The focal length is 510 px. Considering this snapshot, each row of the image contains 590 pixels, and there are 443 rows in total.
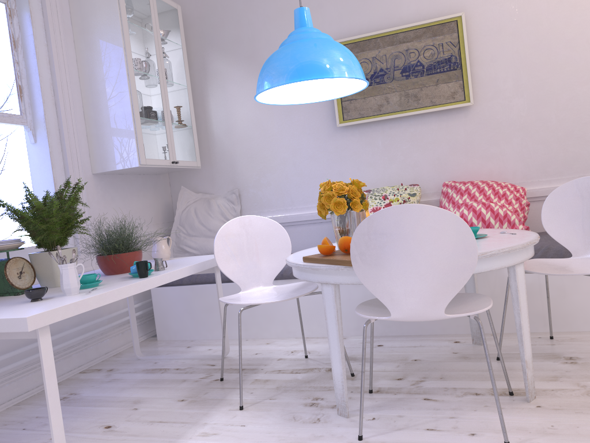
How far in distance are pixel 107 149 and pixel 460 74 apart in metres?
2.47

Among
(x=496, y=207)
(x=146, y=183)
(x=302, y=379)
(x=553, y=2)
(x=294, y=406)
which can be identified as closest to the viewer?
(x=294, y=406)

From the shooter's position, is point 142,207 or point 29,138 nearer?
point 29,138

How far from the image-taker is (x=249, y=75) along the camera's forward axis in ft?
13.4

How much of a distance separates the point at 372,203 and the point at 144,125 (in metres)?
1.64

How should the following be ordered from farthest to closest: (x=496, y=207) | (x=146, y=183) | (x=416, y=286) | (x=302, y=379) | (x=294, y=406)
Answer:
(x=146, y=183), (x=496, y=207), (x=302, y=379), (x=294, y=406), (x=416, y=286)

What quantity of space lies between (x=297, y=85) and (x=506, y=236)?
4.33 ft

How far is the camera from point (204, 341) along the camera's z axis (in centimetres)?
351

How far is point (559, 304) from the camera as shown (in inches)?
111

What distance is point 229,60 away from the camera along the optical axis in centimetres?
414

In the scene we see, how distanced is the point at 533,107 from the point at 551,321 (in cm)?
152

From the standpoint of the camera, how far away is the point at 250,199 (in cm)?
418

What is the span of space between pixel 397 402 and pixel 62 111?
8.86 ft

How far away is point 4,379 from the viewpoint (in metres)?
2.73

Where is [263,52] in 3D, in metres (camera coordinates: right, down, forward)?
(-0.25, -1.33, 4.04)

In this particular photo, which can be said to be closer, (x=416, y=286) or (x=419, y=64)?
(x=416, y=286)

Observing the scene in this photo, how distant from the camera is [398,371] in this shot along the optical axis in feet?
8.24

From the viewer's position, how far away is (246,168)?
4162 millimetres

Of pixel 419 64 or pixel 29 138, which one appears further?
pixel 419 64

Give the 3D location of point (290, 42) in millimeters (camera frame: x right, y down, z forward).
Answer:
(-20, -834, 2390)

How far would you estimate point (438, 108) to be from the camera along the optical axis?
3.58 m

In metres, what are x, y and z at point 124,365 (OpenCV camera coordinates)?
(-1.06, 0.89, 3.16)

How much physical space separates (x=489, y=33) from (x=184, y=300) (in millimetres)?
2800
